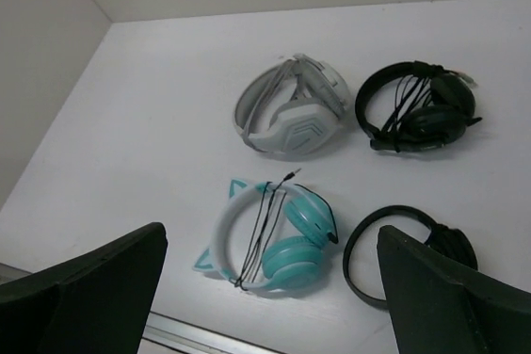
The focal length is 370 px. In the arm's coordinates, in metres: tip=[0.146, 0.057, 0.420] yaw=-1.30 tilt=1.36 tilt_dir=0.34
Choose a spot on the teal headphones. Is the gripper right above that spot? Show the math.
Teal headphones: at (291, 262)
Going straight down, the gripper lands at: (377, 332)
Offset right in the picture ~ -0.099 m
Offset up in the picture ~ 0.086 m
Picture right, in the arm's axes = (cos(yaw), sin(yaw)) = (cos(-1.30), sin(-1.30)) = (0.267, -0.964)
Picture up, in the arm's axes = (-sin(yaw), cos(yaw)) = (0.964, 0.267)
Move = offset right * picture right + offset up * picture up = -0.099 * (0.267, -0.964) + 0.086 * (0.964, 0.267) = (0.056, 0.118) m
Target = tip + move = (0.146, 0.057) + (0.056, 0.118) = (0.202, 0.175) m
Distance to move = sqrt(0.056**2 + 0.118**2) = 0.131 m
Lined up (within 0.02 m)? 0.131 >= 0.02, so no
